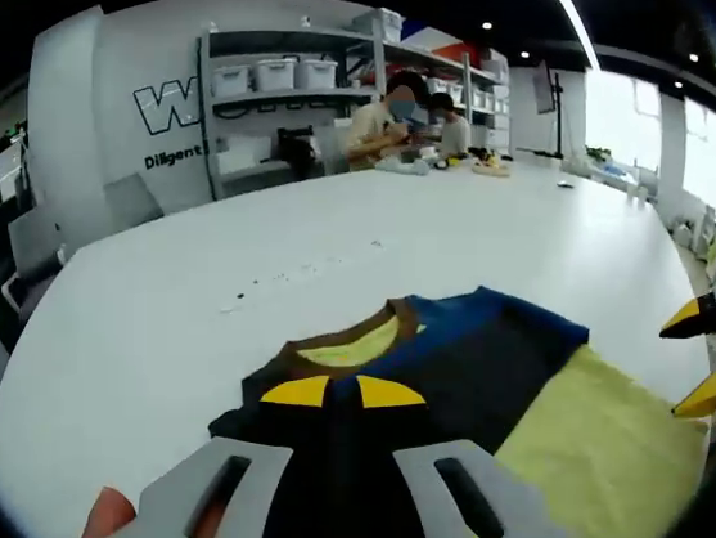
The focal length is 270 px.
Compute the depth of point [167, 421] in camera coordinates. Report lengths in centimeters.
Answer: It's about 16 centimeters away.
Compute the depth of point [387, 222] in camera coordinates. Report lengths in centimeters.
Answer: It's about 52 centimeters away.
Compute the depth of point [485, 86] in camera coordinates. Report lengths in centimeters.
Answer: It's about 334 centimeters away.
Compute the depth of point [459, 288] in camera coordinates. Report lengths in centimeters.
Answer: It's about 32 centimeters away.
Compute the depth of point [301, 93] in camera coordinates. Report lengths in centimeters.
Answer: It's about 167 centimeters away.
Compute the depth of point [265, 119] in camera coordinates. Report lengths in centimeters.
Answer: It's about 216 centimeters away.
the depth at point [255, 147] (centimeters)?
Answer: Depth: 191 centimeters.
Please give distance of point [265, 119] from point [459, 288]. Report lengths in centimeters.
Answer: Approximately 251 centimeters.
